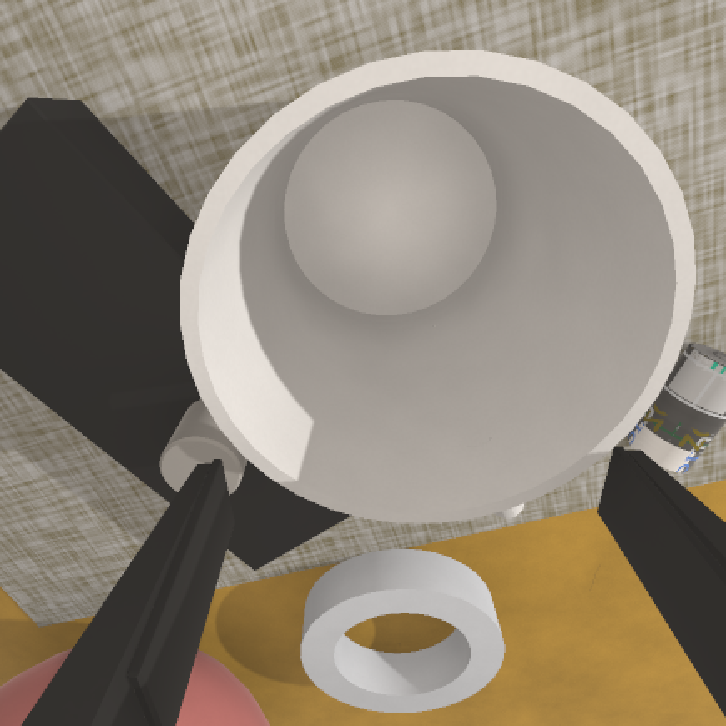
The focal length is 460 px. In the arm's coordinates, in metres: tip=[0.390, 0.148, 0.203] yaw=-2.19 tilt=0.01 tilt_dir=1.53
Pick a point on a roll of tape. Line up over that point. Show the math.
Roll of tape: pixel (401, 671)
Going straight down, the gripper lands at: (384, 301)
Error right in the image ≈ 0.007 m
Error up in the image ≈ -0.242 m
Image right, in the arm's axes = (cos(yaw), sin(yaw)) = (cos(-2.19), sin(-2.19)) = (-0.580, -0.814)
Image up, in the arm's axes = (-sin(yaw), cos(yaw)) = (0.814, -0.580)
Move = error right × image right + error up × image up = 0.007 × (-0.580, -0.814) + (-0.242) × (0.814, -0.580) = (-0.201, 0.135) m
New position = tip + move = (0.390, 0.148) + (-0.201, 0.135) = (0.189, 0.283) m
Length of the move = √((-0.201)² + 0.135²) = 0.242 m
Lined up before the move (within 0.02 m)? 0.242 ≥ 0.02, so no
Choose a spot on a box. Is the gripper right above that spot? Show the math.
Box: pixel (82, 299)
Going straight down, the gripper lands at: (384, 301)
Error right in the image ≈ -0.106 m
Error up in the image ≈ 0.015 m
Image right, in the arm's axes = (cos(yaw), sin(yaw)) = (cos(-2.19), sin(-2.19)) = (-0.580, -0.814)
Image up, in the arm's axes = (-sin(yaw), cos(yaw)) = (0.814, -0.580)
Move = error right × image right + error up × image up = -0.106 × (-0.580, -0.814) + 0.015 × (0.814, -0.580) = (0.074, 0.078) m
New position = tip + move = (0.390, 0.148) + (0.074, 0.078) = (0.464, 0.226) m
Length of the move = √(0.074² + 0.078²) = 0.108 m
Lined up (within 0.02 m)? 0.108 ≥ 0.02, so no
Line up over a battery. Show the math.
Battery: pixel (693, 406)
Going straight down, the gripper lands at: (384, 301)
Error right in the image ≈ 0.123 m
Error up in the image ≈ -0.043 m
Image right, in the arm's axes = (cos(yaw), sin(yaw)) = (cos(-2.19), sin(-2.19)) = (-0.580, -0.814)
Image up, in the arm's axes = (-sin(yaw), cos(yaw)) = (0.814, -0.580)
Move = error right × image right + error up × image up = 0.123 × (-0.580, -0.814) + (-0.043) × (0.814, -0.580) = (-0.106, -0.075) m
New position = tip + move = (0.390, 0.148) + (-0.106, -0.075) = (0.284, 0.073) m
Length of the move = √((-0.106)² + (-0.075)²) = 0.130 m
Lined up before the move (within 0.02 m)? 0.130 ≥ 0.02, so no
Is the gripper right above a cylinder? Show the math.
Cylinder: pixel (199, 448)
Going straight down, the gripper lands at: (384, 301)
Error right in the image ≈ -0.066 m
Error up in the image ≈ -0.030 m
Image right, in the arm's axes = (cos(yaw), sin(yaw)) = (cos(-2.19), sin(-2.19)) = (-0.580, -0.814)
Image up, in the arm's axes = (-sin(yaw), cos(yaw)) = (0.814, -0.580)
Move = error right × image right + error up × image up = -0.066 × (-0.580, -0.814) + (-0.030) × (0.814, -0.580) = (0.014, 0.071) m
New position = tip + move = (0.390, 0.148) + (0.014, 0.071) = (0.404, 0.219) m
Length of the move = √(0.014² + 0.071²) = 0.072 m
Lined up (within 0.02 m)? 0.072 ≥ 0.02, so no
